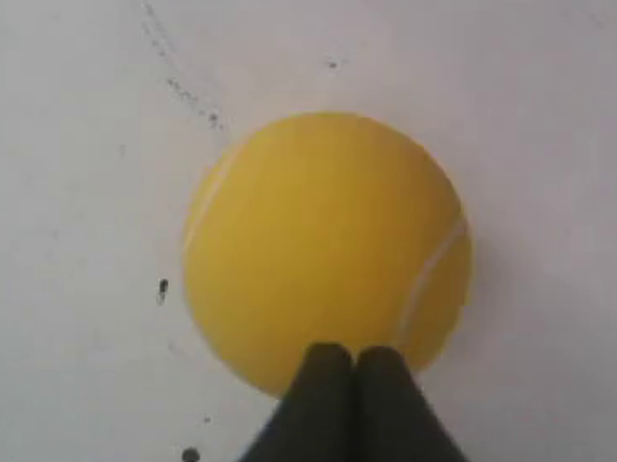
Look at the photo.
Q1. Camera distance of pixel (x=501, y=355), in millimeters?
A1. Pixel (x=501, y=355) has a depth from the camera of 213 mm.

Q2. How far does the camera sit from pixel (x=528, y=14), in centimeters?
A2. In camera coordinates, pixel (x=528, y=14) has a depth of 19.9 cm.

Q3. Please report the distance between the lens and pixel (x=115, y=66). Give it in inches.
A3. The camera sees pixel (x=115, y=66) at a depth of 7.7 in.

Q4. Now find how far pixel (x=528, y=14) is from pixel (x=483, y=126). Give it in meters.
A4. The distance separating pixel (x=483, y=126) and pixel (x=528, y=14) is roughly 0.030 m.

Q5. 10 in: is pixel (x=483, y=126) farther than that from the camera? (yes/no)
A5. no

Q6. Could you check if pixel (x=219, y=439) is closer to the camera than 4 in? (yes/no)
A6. no

